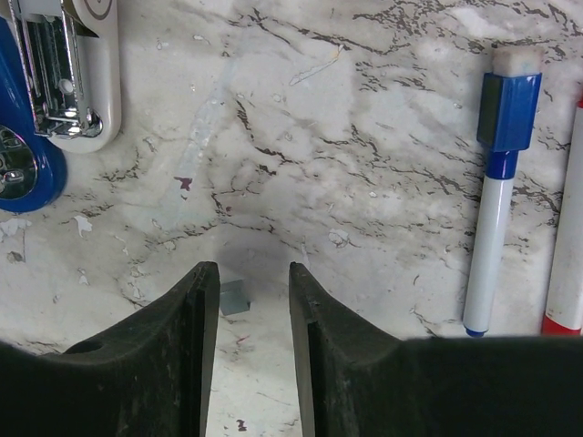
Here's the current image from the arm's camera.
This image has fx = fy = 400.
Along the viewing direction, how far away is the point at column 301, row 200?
That's 14.9 centimetres.

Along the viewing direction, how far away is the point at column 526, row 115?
That's 12.2 centimetres.

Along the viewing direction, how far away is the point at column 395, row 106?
That's 13.4 centimetres.

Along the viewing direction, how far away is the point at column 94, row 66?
That's 11.8 centimetres.

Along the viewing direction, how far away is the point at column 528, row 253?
That's 15.9 centimetres.

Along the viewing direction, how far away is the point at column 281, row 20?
That's 12.2 centimetres.

